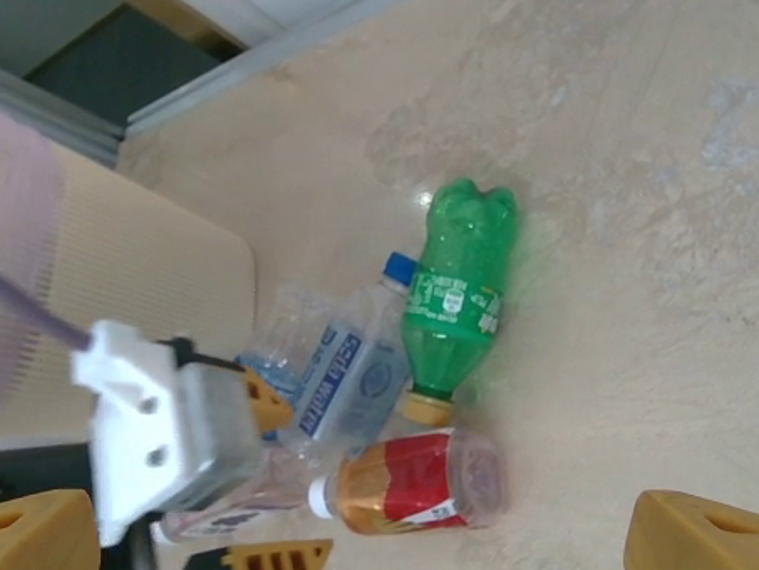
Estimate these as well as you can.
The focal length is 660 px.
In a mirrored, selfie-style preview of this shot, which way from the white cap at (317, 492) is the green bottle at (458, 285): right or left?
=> left
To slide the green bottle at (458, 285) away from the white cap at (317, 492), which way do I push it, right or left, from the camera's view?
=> right
